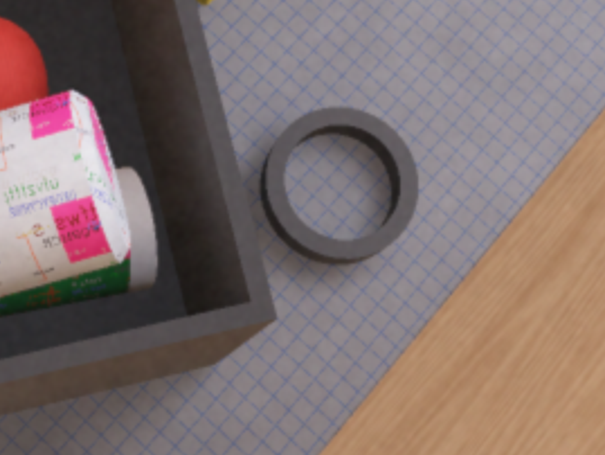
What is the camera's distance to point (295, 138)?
890mm

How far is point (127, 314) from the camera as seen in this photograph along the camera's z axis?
0.867 m

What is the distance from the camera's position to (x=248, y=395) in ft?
2.872

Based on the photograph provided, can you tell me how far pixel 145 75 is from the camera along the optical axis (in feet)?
2.725

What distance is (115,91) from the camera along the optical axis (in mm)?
894
